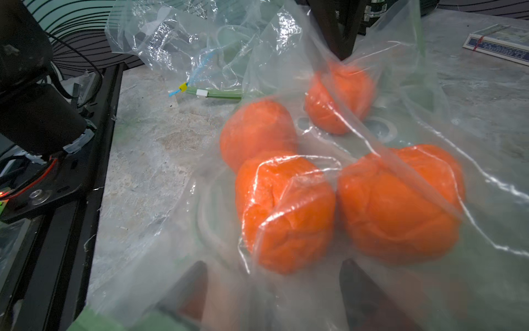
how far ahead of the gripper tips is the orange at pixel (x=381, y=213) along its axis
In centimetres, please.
The orange at pixel (x=381, y=213): 1.8 cm.

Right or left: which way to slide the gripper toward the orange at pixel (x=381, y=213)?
Right for the orange at pixel (x=381, y=213).

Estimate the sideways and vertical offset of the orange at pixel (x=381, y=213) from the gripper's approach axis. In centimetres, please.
Shift 6.0 cm right and 2.0 cm up.

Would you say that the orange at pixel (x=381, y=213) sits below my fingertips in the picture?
No.

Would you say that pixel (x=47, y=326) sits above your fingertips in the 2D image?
No.

